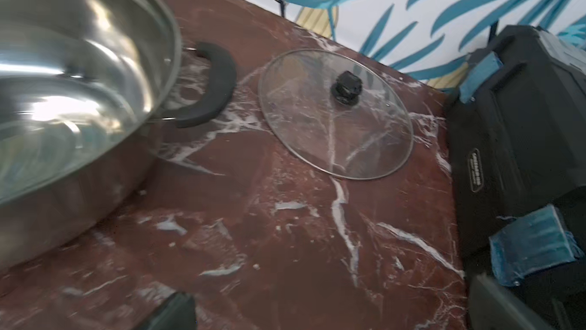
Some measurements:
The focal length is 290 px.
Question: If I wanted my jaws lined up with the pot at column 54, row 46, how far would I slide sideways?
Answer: 10.7 inches left, more or less.

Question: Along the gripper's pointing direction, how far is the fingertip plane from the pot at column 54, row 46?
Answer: It's 8.5 inches.

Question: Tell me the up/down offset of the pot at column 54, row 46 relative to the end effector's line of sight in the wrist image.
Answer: 1.1 inches up in the wrist view.

